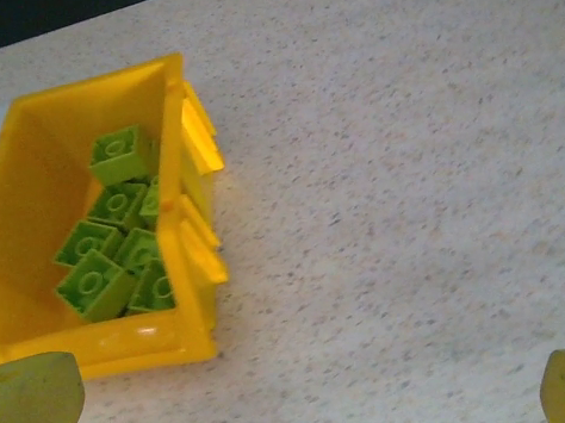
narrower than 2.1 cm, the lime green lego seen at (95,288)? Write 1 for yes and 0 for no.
0
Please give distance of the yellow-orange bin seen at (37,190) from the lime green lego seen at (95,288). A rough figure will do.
Roughly 9 cm in a straight line.
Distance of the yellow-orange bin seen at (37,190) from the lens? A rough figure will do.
Roughly 29 cm from the viewpoint.
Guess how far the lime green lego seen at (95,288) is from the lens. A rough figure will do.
Around 25 cm.
